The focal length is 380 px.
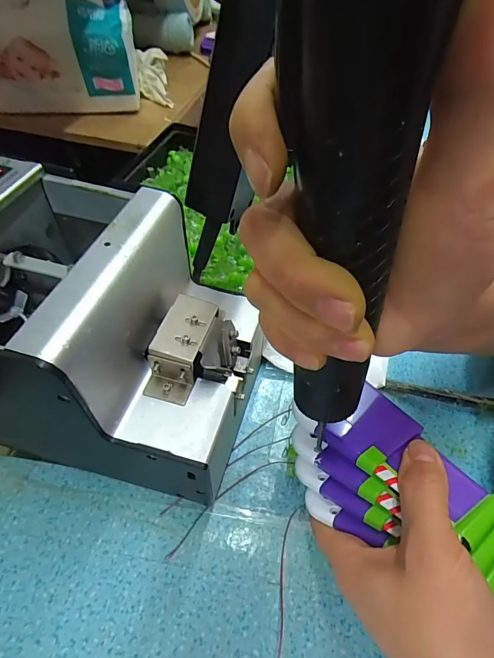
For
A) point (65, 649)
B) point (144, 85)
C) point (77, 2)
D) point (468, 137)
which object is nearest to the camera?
point (468, 137)

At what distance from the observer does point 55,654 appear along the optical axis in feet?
0.64

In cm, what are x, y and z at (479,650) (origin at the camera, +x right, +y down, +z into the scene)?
(9.0, 12.5, 12.9)

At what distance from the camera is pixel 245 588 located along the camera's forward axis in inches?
8.49

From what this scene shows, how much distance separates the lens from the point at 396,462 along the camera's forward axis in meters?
0.20

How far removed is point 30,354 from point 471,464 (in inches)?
11.56

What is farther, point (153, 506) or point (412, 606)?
point (153, 506)

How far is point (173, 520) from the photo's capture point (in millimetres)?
240

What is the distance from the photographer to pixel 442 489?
168 millimetres

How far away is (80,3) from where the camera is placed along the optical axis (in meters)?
0.40

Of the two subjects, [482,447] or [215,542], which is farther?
[482,447]

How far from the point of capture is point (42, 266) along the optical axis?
0.660 feet

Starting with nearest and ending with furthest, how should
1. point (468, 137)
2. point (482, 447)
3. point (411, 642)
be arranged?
point (468, 137), point (411, 642), point (482, 447)

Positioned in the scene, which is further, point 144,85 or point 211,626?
point 144,85

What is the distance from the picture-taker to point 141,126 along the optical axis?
45.0 centimetres

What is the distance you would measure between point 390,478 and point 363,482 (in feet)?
0.05

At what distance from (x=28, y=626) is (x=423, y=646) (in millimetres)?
210

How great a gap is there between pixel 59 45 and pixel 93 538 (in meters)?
0.46

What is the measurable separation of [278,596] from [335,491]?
76mm

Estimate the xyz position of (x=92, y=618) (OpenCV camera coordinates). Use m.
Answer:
(-0.088, 0.168, 0.206)

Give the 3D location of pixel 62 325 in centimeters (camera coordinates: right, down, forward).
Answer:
(-7.4, 0.0, 15.8)

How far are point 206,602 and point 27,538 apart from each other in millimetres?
119

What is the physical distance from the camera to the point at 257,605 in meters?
0.21
